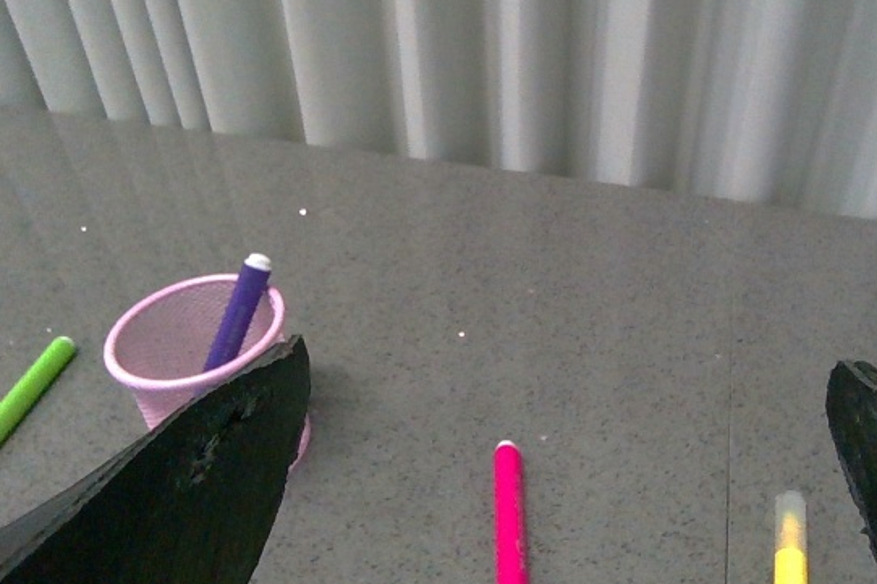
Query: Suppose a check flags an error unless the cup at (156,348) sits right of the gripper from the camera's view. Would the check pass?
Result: No
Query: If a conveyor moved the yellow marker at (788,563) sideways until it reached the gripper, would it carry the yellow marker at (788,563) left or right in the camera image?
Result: Left
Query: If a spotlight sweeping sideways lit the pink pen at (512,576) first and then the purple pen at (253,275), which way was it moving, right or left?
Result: Left
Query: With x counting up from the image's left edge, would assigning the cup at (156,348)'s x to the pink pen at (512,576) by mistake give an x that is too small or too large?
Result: Too small
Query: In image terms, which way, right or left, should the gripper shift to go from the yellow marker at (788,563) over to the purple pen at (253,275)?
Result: Left
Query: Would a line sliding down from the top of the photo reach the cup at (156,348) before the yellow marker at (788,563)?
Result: Yes
